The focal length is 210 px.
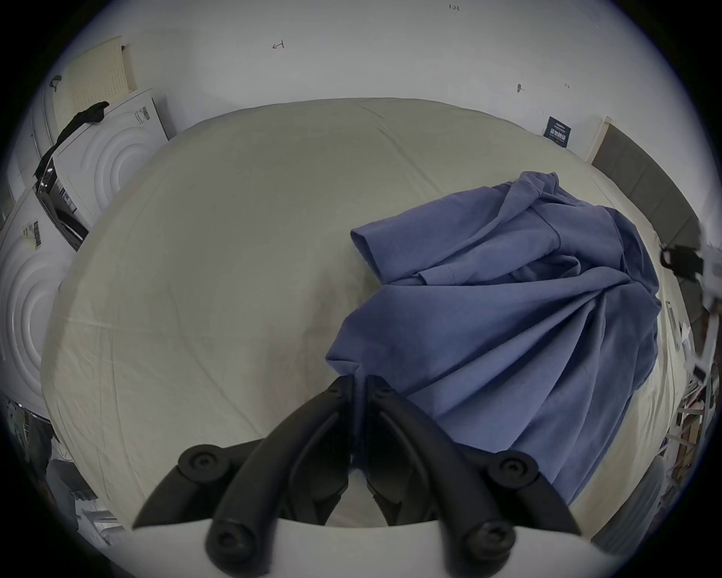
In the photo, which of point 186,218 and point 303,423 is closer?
point 303,423

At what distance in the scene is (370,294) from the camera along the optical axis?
138 millimetres

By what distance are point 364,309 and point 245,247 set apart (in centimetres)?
11.5

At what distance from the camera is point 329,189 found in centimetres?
19.7

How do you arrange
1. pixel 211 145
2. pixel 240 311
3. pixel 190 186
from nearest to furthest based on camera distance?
pixel 240 311, pixel 190 186, pixel 211 145

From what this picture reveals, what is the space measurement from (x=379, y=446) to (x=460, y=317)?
98 mm

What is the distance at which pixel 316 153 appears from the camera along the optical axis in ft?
0.80

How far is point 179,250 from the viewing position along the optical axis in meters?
0.16

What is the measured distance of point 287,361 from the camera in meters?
0.12

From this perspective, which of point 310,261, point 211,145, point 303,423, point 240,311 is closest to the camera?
point 303,423

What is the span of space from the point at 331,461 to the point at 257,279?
0.415 feet

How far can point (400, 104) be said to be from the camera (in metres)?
0.47

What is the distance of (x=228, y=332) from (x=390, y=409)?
0.371 ft

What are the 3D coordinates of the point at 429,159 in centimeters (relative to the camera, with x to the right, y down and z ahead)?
(9.0, -17.2, 23.8)

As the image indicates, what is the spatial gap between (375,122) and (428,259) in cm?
34.4

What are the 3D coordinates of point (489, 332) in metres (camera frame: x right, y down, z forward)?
(0.095, 0.031, 0.139)

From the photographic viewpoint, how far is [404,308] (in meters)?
0.13

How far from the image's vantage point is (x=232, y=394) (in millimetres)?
104

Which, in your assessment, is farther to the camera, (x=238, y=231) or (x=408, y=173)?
(x=408, y=173)

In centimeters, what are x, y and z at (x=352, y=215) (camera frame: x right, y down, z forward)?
(-0.8, -6.4, 17.6)

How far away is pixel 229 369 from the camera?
0.11 m

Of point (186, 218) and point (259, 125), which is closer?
point (186, 218)

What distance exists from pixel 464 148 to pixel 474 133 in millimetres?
140
